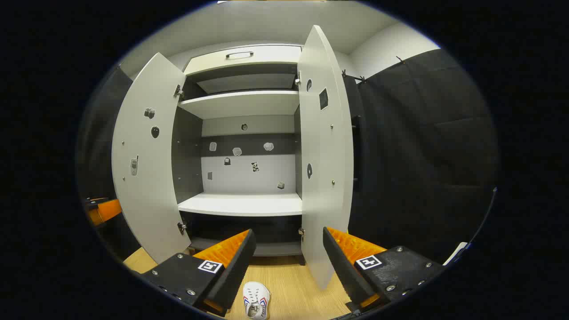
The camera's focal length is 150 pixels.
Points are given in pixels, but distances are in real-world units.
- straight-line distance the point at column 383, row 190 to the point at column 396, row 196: 128 millimetres
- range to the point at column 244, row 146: 766 millimetres
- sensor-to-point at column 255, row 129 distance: 761 millimetres
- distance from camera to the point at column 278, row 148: 777 millimetres
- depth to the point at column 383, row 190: 601 millimetres
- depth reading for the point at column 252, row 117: 756 millimetres
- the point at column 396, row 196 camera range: 604 millimetres
